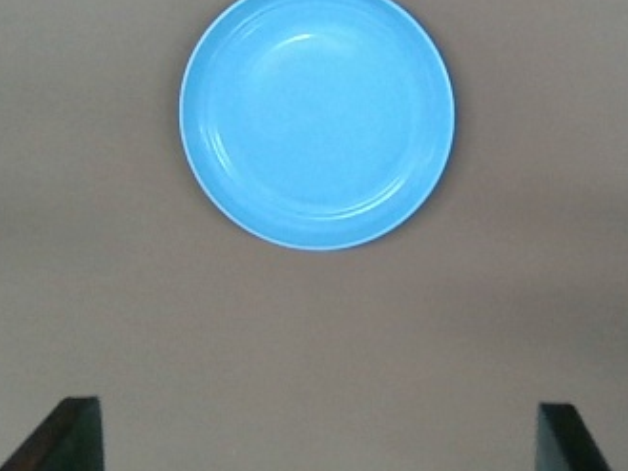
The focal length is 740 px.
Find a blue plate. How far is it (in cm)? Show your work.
Position in the image: (317, 115)
Edge pixels: (178, 114), (455, 114)
Span in pixels = 455 - 178 = 277 px
True span: about 20.0 cm
Distance = focal length * true span / span in pixels = 740 * 20.0 / 277 = 53.4 cm
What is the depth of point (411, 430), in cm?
60.4
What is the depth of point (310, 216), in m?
0.562
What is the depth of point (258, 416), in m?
0.604
